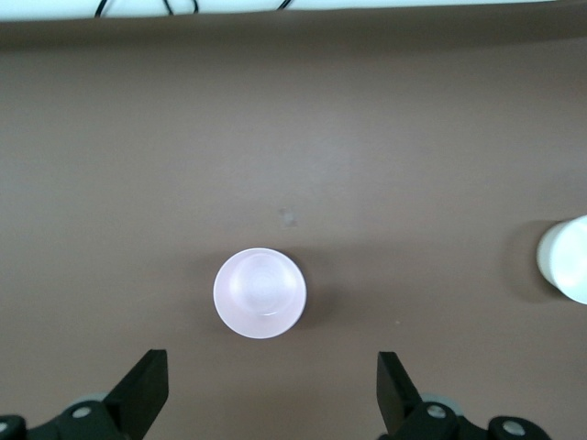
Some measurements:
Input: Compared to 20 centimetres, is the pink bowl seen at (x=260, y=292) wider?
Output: no
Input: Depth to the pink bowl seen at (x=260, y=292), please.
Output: 50.1 centimetres
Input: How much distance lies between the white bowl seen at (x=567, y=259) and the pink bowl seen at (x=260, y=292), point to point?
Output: 41.5 centimetres
